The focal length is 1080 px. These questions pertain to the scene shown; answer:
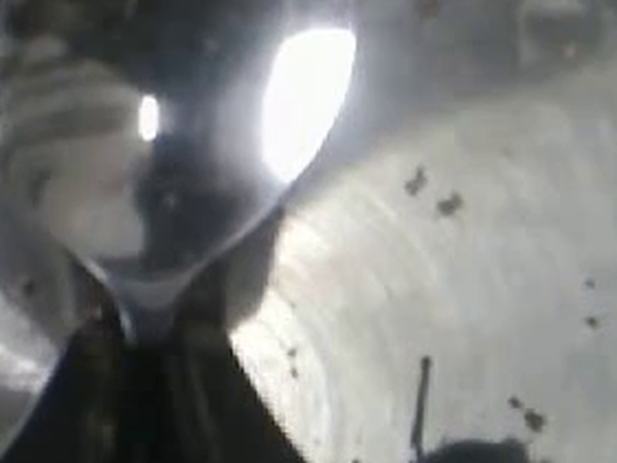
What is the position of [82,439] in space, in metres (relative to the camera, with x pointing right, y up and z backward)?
(-0.019, -0.017, -0.091)

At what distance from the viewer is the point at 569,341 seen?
0.135m

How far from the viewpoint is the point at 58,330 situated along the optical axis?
124mm

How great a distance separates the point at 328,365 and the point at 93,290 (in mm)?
30

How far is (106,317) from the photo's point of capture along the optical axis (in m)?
0.124

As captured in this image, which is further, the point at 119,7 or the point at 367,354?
the point at 367,354

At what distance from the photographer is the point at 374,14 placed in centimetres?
11.5

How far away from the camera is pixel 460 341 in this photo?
5.25 inches

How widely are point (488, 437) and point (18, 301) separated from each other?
5.9cm

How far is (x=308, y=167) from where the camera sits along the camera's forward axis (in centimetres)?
12.1

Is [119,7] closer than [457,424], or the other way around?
[119,7]

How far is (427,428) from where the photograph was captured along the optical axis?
0.138 metres

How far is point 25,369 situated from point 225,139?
0.040m

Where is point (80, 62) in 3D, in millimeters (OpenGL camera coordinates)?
(-22, 16, -101)

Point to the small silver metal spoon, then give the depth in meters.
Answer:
[152, 53], 0.101 meters

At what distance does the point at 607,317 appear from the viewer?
13.4 centimetres

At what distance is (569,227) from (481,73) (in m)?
0.022

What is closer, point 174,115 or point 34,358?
point 174,115
